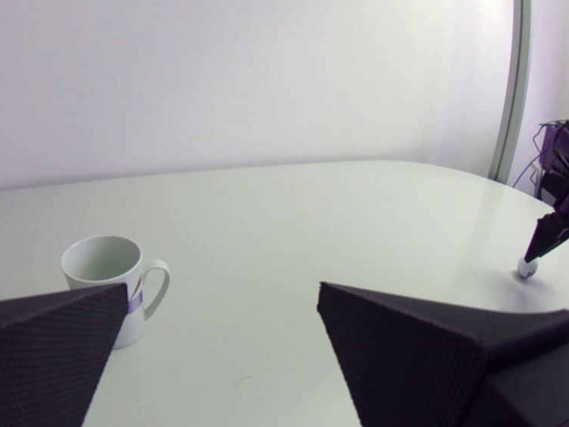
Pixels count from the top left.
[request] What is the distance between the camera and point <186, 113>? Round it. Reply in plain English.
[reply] Close to 0.72 metres.
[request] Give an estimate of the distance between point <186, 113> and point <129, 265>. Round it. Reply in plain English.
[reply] Estimated: 0.48 metres.
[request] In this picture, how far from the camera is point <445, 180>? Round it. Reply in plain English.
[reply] Its depth is about 0.91 metres.
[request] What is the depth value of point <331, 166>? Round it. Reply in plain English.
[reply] I'd say 0.90 metres.
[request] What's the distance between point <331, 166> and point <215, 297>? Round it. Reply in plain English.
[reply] Close to 0.58 metres.
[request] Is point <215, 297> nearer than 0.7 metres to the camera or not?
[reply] Yes.
